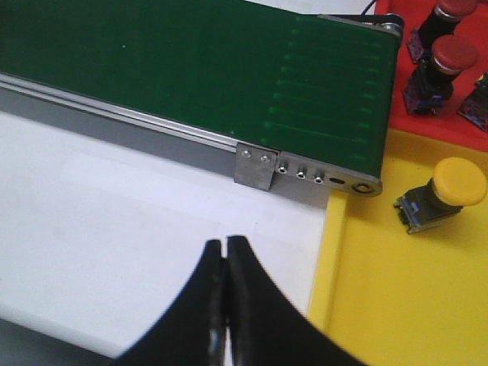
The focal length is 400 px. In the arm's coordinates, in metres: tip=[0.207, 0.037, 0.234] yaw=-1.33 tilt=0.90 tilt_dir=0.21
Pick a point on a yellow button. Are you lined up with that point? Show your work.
Yellow button: pixel (459, 181)
Where the gripper would land if it went straight down: (222, 353)
Gap right in the image ≈ 0.170 m
Gap up in the image ≈ 0.102 m
Image right, in the arm's axes = (cos(yaw), sin(yaw)) = (cos(-1.33), sin(-1.33)) = (0.238, -0.971)
Image up, in the arm's axes = (-sin(yaw), cos(yaw)) = (0.971, 0.238)
Move = gap right × image right + gap up × image up = 0.170 × (0.238, -0.971) + 0.102 × (0.971, 0.238) = (0.140, -0.141) m
Goal = tip + move = (0.207, 0.037) + (0.140, -0.141) = (0.347, -0.104) m
Distance to move = √(0.140² + (-0.141)²) = 0.199 m
Lined up (within 0.02 m)? 0.199 ≥ 0.02, so no
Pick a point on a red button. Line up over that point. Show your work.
Red button: pixel (456, 0)
Where the gripper would land if it went straight down: (222, 353)
Gap right in the image ≈ 0.221 m
Gap up in the image ≈ 0.290 m
Image right, in the arm's axes = (cos(yaw), sin(yaw)) = (cos(-1.33), sin(-1.33)) = (0.238, -0.971)
Image up, in the arm's axes = (-sin(yaw), cos(yaw)) = (0.971, 0.238)
Move = gap right × image right + gap up × image up = 0.221 × (0.238, -0.971) + 0.290 × (0.971, 0.238) = (0.334, -0.146) m
Goal = tip + move = (0.207, 0.037) + (0.334, -0.146) = (0.541, -0.109) m
Distance to move = √(0.334² + (-0.146)²) = 0.365 m
Lined up to begin with (within 0.02 m)? 0.365 ≥ 0.02, so no
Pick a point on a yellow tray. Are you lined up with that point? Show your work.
Yellow tray: pixel (399, 298)
Where the gripper would land if it went straight down: (222, 353)
Gap right in the image ≈ 0.142 m
Gap up in the image ≈ 0.038 m
Image right, in the arm's axes = (cos(yaw), sin(yaw)) = (cos(-1.33), sin(-1.33)) = (0.238, -0.971)
Image up, in the arm's axes = (-sin(yaw), cos(yaw)) = (0.971, 0.238)
Move = gap right × image right + gap up × image up = 0.142 × (0.238, -0.971) + 0.038 × (0.971, 0.238) = (0.071, -0.129) m
Goal = tip + move = (0.207, 0.037) + (0.071, -0.129) = (0.278, -0.092) m
Distance to move = √(0.071² + (-0.129)²) = 0.147 m
Lined up (within 0.02 m)? 0.147 ≥ 0.02, so no
